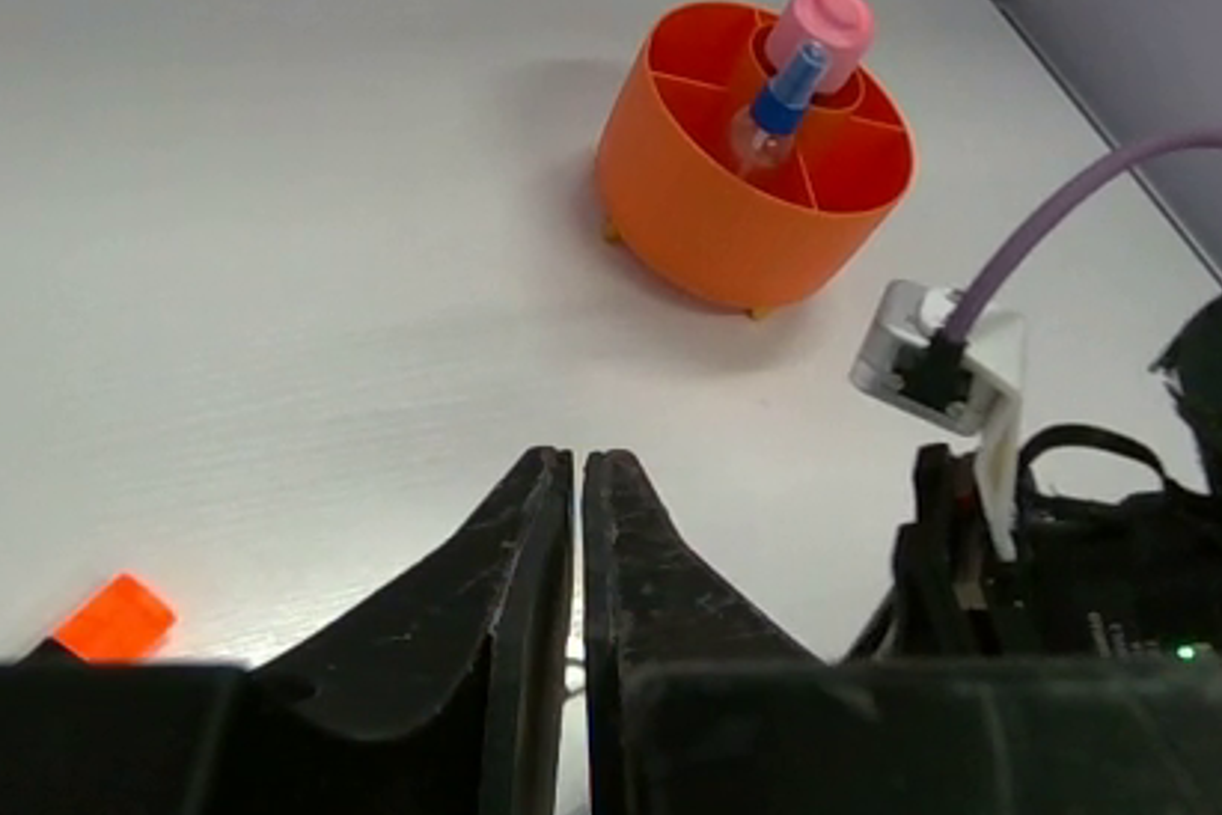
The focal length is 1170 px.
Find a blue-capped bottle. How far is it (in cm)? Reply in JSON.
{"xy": [768, 123], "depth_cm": 51.2}
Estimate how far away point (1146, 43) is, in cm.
90.3
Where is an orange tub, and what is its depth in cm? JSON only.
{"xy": [762, 242], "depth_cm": 54.6}
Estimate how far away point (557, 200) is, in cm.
60.7
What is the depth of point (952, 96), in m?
0.827
